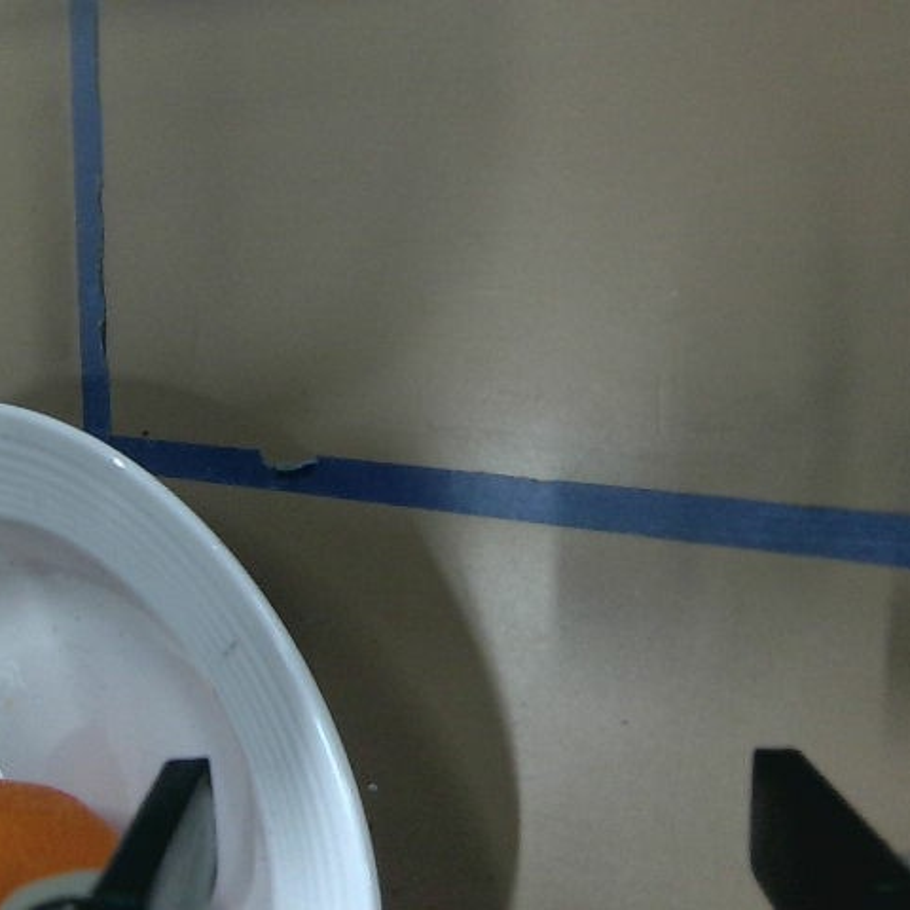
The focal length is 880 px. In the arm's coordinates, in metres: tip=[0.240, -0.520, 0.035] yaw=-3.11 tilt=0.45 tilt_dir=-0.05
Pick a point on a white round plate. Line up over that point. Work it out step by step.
White round plate: at (21, 615)
Spot straight below the gripper: (543, 701)
Offset right in the picture ≈ -0.155 m
Offset up in the picture ≈ 0.007 m
Picture right, in the arm's axes = (cos(yaw), sin(yaw)) = (cos(-3.11), sin(-3.11)) = (-1.000, -0.032)
Picture up, in the arm's axes = (-sin(yaw), cos(yaw)) = (0.032, -1.000)
Move = offset right × picture right + offset up × picture up = -0.155 × (-1.000, -0.032) + 0.007 × (0.032, -1.000) = (0.155, -0.002) m
Goal = tip + move = (0.240, -0.520) + (0.155, -0.002) = (0.395, -0.522) m
Distance to move = √(0.155² + (-0.002)²) = 0.155 m
Lined up to begin with (within 0.02 m)? 0.155 ≥ 0.02, so no
